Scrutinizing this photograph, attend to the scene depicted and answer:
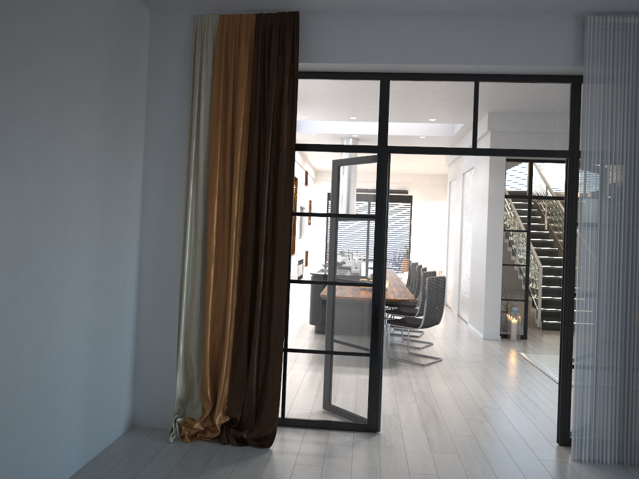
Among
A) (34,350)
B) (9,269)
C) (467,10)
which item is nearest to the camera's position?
(9,269)

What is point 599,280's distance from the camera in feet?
12.4

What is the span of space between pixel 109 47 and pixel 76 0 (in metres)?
0.43

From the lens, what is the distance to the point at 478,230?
8768 mm

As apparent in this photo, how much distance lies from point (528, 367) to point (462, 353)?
881 mm

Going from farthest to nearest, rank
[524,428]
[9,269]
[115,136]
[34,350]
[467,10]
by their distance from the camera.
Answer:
[524,428]
[467,10]
[115,136]
[34,350]
[9,269]

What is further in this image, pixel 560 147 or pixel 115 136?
pixel 560 147

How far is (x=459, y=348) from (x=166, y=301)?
4.63 metres

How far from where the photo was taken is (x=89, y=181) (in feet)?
10.9

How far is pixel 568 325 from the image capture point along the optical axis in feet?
13.2

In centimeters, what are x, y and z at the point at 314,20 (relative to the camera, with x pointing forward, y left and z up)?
(401, 3, 148)

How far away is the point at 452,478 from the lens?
11.1 ft

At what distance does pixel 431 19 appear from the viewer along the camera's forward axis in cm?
393

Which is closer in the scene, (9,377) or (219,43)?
(9,377)

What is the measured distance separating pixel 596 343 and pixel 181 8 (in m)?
3.76

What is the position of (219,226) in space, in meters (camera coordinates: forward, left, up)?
(3.97, 0.72, -0.01)

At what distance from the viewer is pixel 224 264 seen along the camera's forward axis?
3.95 metres

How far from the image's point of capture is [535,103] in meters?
4.08

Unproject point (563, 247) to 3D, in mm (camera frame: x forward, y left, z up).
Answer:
(4053, -1790, -163)

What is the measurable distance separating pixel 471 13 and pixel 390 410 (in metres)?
3.19

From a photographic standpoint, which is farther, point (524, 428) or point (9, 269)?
point (524, 428)

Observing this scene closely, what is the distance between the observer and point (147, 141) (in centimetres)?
410

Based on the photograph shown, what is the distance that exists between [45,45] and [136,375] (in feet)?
7.82
